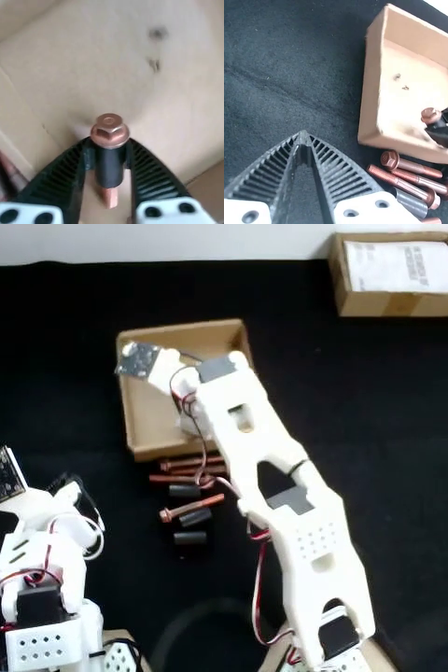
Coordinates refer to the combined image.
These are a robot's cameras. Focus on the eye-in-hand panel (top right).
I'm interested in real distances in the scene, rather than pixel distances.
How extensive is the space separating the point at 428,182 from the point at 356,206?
16.2 cm

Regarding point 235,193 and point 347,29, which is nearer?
point 235,193

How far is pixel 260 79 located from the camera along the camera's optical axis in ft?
0.587

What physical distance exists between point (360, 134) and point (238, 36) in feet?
0.465

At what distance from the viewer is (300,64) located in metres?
0.203

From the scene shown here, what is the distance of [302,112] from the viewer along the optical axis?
18.5cm

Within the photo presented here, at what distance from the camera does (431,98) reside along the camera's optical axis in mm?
275

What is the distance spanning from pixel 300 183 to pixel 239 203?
94 mm

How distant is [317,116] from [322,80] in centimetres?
4.0

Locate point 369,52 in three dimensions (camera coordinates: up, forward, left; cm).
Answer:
(6.6, 23.8, -3.7)

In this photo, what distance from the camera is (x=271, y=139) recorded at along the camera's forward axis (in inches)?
6.48

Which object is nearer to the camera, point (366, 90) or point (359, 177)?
point (359, 177)

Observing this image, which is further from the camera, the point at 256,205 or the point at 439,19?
the point at 439,19

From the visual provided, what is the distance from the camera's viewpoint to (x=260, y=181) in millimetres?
86

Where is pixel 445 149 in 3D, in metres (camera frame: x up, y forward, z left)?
(-0.033, 0.196, -0.097)

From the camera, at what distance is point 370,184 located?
0.290 feet

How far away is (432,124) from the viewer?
21.1 centimetres
